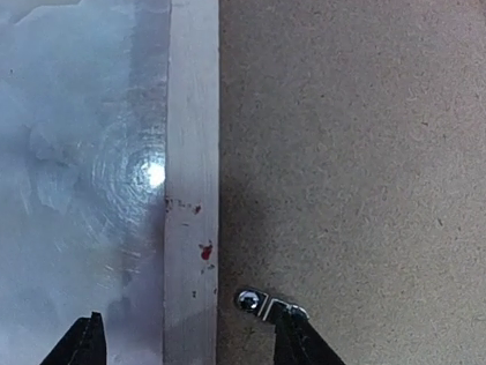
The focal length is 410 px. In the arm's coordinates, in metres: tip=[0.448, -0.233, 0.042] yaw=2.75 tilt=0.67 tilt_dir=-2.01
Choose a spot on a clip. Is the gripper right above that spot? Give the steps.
Clip: at (268, 305)
Going straight down, the gripper lands at: (187, 321)
Offset right in the picture ≈ 0.025 m
Offset up in the picture ≈ 0.002 m
Picture right, in the arm's axes = (cos(yaw), sin(yaw)) = (cos(2.75), sin(2.75)) = (-0.924, 0.382)
Picture up, in the arm's axes = (-sin(yaw), cos(yaw)) = (-0.382, -0.924)
Move = offset right * picture right + offset up * picture up = 0.025 * (-0.924, 0.382) + 0.002 * (-0.382, -0.924) = (-0.024, 0.008) m
New position = tip + move = (0.448, -0.233) + (-0.024, 0.008) = (0.424, -0.225) m
Length of the move = sqrt((-0.024)^2 + 0.008^2) = 0.025 m
Lined up (within 0.02 m)? 0.025 >= 0.02, so no
